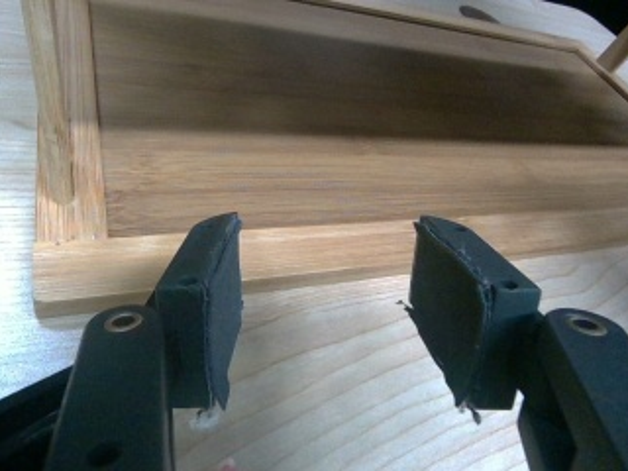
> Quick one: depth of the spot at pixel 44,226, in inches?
Roughly 4.9 in from the viewpoint.
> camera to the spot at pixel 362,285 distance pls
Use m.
Its depth is about 0.163 m.
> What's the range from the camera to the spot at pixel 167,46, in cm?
Estimated at 20.6 cm.
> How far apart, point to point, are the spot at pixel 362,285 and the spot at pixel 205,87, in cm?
approx 11.7 cm
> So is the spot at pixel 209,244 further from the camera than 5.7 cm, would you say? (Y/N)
Y
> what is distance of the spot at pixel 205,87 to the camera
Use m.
The depth is 0.196 m.
